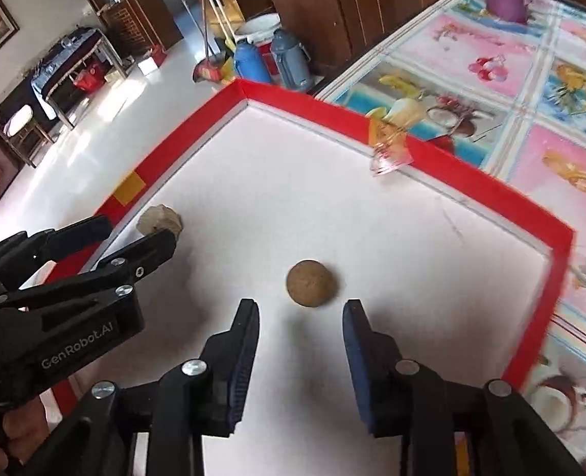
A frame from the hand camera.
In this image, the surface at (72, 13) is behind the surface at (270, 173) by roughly 250.1 centimetres.
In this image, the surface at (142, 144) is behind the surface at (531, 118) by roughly 162.3 centimetres.
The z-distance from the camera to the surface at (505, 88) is 20.5 centimetres.
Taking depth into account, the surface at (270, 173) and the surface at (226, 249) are 6.0 centimetres apart.
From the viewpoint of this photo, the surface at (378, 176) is 18.6 centimetres away.
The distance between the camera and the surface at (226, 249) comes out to 18.8 centimetres.
